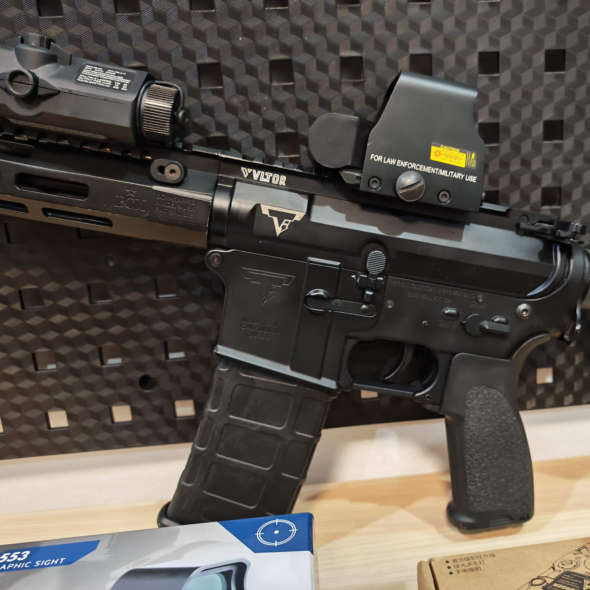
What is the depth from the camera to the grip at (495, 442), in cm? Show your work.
Opposite edges: (492, 357), (476, 529)
Physical span across the line of sight ~ 10.4 cm
Span in pixels = sqrt((492 - 476)**2 + (529 - 357)**2) = 173 px
Focal length ~ 550 px
Depth = focal length * physical span / span in pixels = 550 * 10.4 / 173 = 33.1 cm
